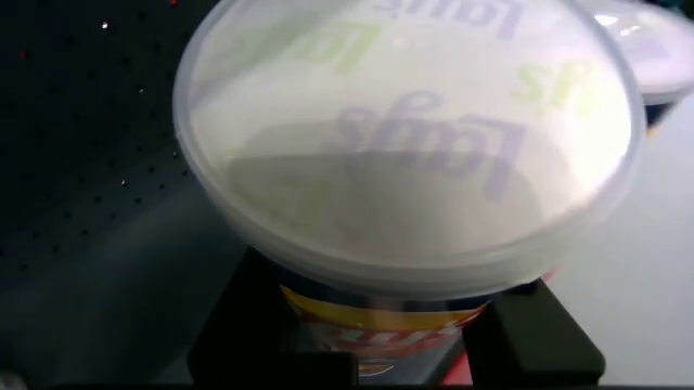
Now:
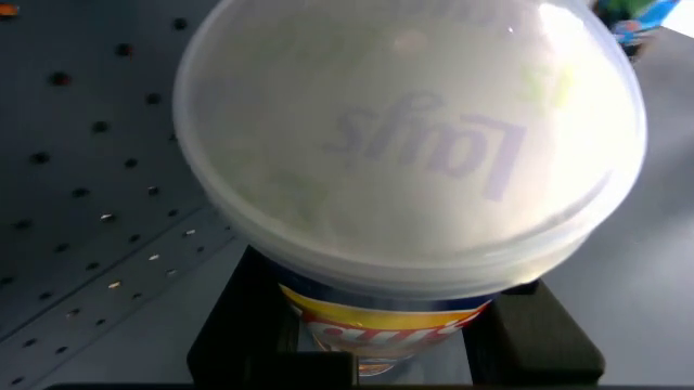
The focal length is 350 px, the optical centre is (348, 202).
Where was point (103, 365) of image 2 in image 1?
[170, 210]
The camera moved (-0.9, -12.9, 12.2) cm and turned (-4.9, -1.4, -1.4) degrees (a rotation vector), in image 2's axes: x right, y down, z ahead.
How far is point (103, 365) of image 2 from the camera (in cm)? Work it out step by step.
Same point in image 1: (170, 210)
Lens distortion: small
Corrected for the turn = (170, 210) rotated by (4.9, 1.4, 1.4) degrees = (180, 176)
Shift in y = 176 - 365 = -189 px
Pixels from centre = 176 - 202 = -26 px
Depth = (focal length * move down - pixels from centre * move ahead) / shift = (350 * (-12.9) - (-26) * 12.2) / (-189) = (-4515 - (-317.2)) / (-189) = -4197.8 / (-189) = 22.2 cm
